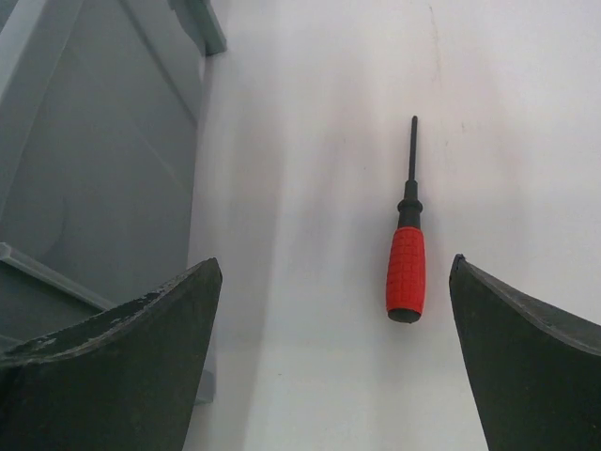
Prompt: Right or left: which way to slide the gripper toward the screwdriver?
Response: To bring the tool in line with the screwdriver, nudge it right.

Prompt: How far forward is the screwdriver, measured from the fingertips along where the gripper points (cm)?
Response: The axial distance from the jaws to the screwdriver is 5.7 cm.

